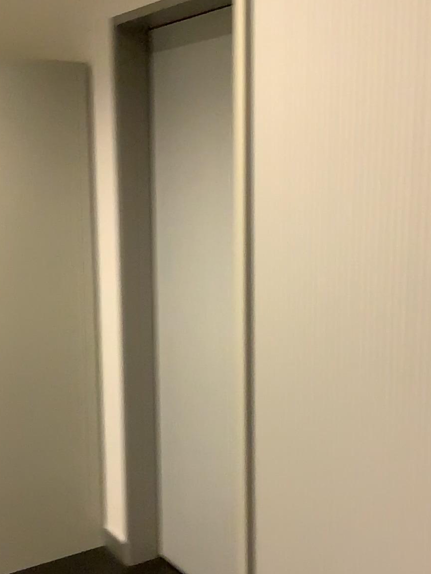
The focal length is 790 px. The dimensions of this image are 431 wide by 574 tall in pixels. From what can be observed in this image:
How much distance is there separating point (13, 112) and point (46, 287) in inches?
25.1

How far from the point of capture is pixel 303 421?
144cm

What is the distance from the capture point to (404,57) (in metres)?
1.17

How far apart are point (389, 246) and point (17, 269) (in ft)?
6.24

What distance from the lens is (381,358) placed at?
1.27m

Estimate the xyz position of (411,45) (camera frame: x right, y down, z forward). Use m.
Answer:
(0.28, -0.35, 1.16)

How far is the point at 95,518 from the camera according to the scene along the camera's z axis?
316 cm

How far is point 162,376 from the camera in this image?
2933 mm

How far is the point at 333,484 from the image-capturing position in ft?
4.56

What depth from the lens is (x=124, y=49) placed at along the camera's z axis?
9.34 ft

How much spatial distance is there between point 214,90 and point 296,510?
1470mm

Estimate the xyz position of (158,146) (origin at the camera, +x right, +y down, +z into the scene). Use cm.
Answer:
(-20, -50, 283)

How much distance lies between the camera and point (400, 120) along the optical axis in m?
1.19

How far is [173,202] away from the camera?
2.77 m

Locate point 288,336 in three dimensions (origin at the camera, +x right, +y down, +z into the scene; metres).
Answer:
(0.13, 0.09, 1.46)

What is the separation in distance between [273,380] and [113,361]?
158 cm
